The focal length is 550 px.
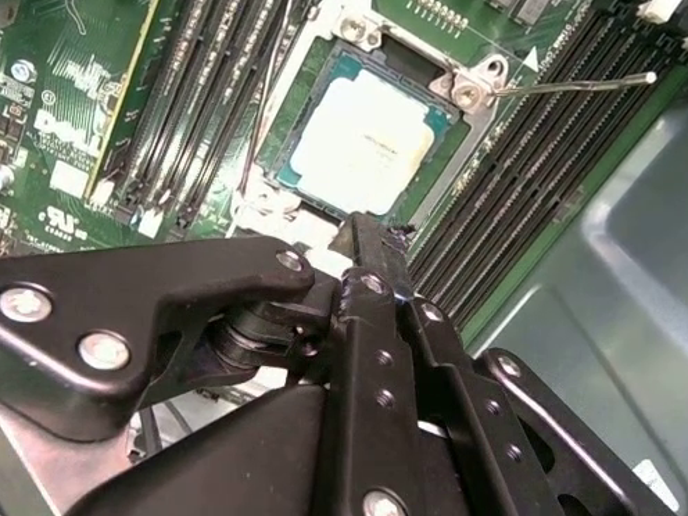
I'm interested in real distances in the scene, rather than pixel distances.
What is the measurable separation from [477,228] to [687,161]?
0.075m

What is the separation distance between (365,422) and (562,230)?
179mm

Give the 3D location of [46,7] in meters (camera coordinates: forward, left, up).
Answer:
(0.188, 0.103, 0.087)

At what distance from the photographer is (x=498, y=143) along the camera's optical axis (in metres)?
0.210

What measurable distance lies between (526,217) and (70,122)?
18.1cm

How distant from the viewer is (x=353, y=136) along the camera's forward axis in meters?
0.201

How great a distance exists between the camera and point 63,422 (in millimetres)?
63

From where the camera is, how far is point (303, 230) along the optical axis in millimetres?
218

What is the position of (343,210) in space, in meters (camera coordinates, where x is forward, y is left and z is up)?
(0.215, 0.000, 0.018)

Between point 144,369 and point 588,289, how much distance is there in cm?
17.5

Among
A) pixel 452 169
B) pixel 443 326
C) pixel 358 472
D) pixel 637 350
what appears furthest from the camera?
pixel 452 169

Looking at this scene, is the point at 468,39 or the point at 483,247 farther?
the point at 483,247

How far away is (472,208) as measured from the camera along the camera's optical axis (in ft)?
0.723

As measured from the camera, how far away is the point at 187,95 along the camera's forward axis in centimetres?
19.9

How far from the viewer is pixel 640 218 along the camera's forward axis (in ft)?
0.654

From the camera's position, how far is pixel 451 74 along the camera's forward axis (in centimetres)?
19.7

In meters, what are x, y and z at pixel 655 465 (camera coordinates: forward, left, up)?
(0.143, -0.082, -0.055)

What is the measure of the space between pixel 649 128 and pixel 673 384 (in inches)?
4.16

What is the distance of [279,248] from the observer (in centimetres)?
11.4

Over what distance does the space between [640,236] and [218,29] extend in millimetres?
163

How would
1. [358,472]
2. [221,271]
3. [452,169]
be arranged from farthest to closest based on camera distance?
[452,169] → [221,271] → [358,472]

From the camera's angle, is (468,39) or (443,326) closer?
(443,326)
